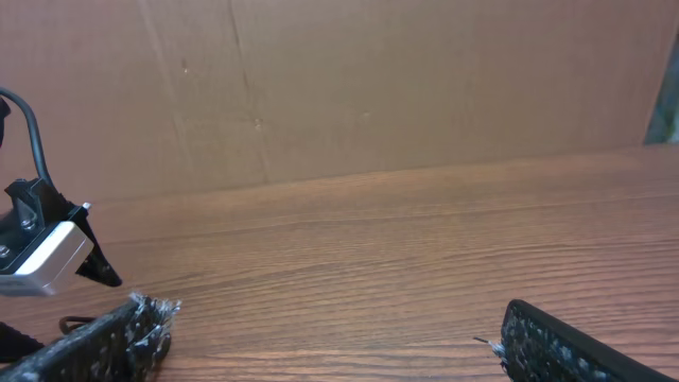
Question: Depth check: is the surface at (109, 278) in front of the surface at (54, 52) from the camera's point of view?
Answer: Yes

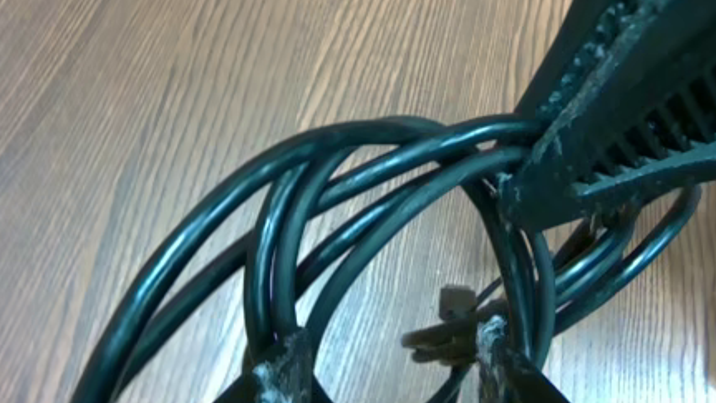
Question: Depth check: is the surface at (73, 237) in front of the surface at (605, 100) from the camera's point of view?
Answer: No

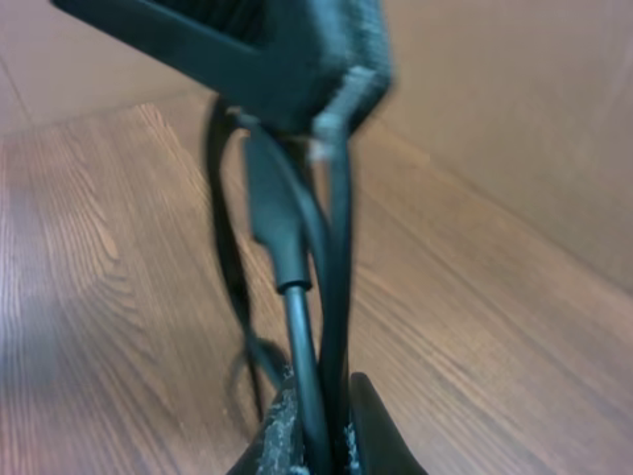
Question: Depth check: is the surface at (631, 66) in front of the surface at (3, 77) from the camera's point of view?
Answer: Yes

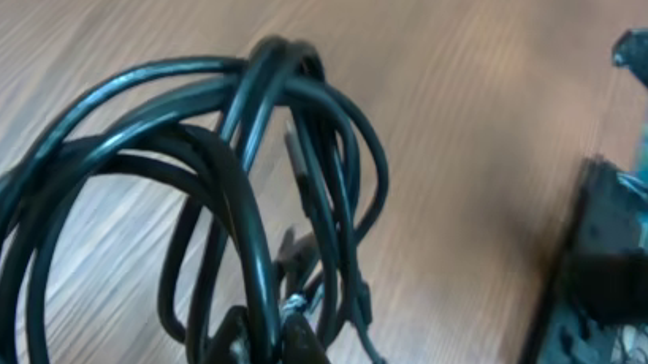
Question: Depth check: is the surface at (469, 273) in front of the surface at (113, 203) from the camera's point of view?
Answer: No

